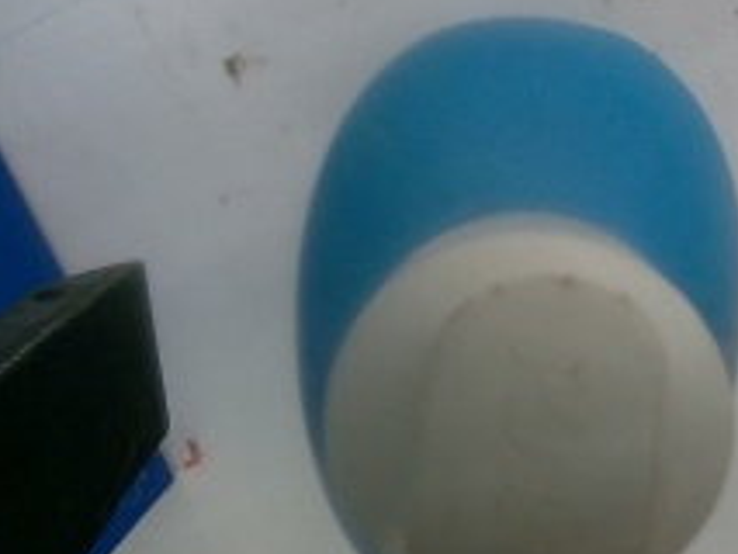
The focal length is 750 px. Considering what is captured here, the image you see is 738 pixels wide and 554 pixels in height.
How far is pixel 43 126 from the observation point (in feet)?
0.85

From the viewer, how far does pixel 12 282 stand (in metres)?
0.24

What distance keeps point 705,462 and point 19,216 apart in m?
0.25

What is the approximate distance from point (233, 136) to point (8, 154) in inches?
3.02

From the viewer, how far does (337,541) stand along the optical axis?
0.28 metres

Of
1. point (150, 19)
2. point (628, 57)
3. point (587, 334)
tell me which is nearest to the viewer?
point (587, 334)

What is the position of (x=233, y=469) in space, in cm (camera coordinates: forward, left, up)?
(27.8, 4.7, -6.9)

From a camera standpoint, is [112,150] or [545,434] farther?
[112,150]

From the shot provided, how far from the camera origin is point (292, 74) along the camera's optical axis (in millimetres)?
241

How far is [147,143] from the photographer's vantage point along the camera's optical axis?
0.25m

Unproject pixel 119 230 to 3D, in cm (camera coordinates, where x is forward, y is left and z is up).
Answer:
(26.3, 8.2, 1.6)

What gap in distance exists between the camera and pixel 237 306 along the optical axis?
0.26 meters

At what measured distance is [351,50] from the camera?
23.6cm

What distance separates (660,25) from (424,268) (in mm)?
200

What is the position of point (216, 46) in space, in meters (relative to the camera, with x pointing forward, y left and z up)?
(0.243, 0.047, 0.073)

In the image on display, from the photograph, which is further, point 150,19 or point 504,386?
point 150,19

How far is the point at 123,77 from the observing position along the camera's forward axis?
0.25 m

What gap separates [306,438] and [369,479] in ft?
0.72

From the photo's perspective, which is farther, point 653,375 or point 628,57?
point 628,57

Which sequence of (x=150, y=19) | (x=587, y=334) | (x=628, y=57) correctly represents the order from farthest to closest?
(x=150, y=19) > (x=628, y=57) > (x=587, y=334)

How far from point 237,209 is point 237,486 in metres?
0.10

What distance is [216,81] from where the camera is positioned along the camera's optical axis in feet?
0.81
